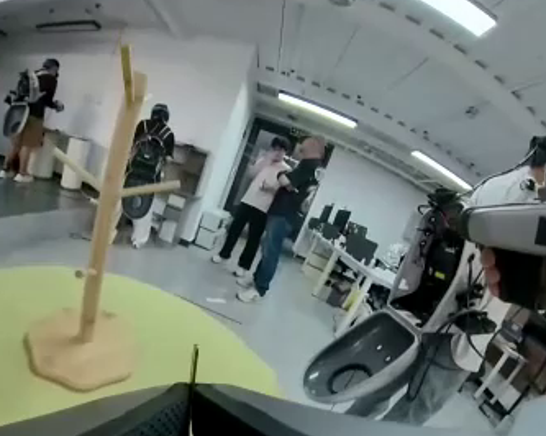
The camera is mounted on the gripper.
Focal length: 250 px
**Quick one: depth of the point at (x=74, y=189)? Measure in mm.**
2650 mm or so.

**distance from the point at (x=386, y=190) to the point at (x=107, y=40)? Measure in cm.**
572.7 cm or so.

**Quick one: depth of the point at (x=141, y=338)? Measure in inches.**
13.1 in or so.

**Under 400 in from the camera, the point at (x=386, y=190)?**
yes

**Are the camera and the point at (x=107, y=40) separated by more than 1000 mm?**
yes

